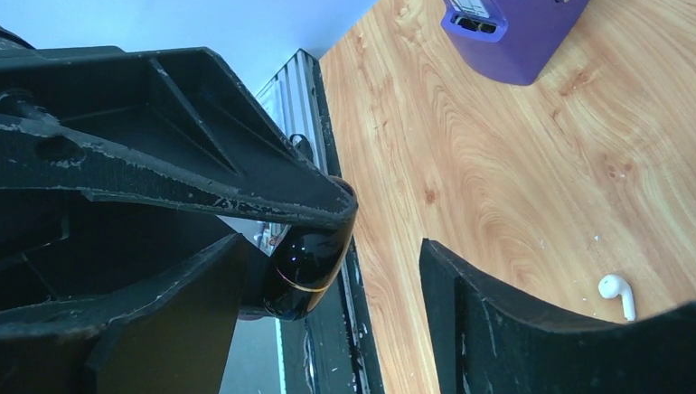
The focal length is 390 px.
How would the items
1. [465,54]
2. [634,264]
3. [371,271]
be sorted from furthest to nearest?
[371,271]
[465,54]
[634,264]

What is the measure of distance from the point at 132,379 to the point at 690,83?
375 millimetres

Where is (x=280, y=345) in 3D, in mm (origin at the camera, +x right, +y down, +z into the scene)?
(-91, 200, 520)

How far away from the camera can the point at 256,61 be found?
724 millimetres

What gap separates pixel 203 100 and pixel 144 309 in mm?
84

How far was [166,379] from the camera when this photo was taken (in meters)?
0.08

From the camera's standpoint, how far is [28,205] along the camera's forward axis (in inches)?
4.70

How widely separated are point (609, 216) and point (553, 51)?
0.540 feet

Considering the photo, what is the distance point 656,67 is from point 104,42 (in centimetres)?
74.5

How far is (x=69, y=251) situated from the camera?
13.5 centimetres

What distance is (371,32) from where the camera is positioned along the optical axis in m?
0.58

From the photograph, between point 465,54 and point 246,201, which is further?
point 465,54

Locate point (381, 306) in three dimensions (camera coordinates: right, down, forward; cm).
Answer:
(3.7, 11.9, 42.2)

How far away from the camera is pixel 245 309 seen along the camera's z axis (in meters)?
0.14

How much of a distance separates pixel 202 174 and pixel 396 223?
1.135ft

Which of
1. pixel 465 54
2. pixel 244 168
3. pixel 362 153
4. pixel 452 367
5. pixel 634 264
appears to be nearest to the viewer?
pixel 452 367

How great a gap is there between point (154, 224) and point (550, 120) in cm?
33.2

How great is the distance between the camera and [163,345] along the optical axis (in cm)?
8.1

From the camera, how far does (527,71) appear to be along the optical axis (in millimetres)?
358

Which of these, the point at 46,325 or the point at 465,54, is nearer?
the point at 46,325

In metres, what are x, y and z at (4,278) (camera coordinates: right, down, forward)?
(-0.109, 0.026, 0.122)

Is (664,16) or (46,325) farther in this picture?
(664,16)

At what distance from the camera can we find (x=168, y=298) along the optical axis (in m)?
0.09
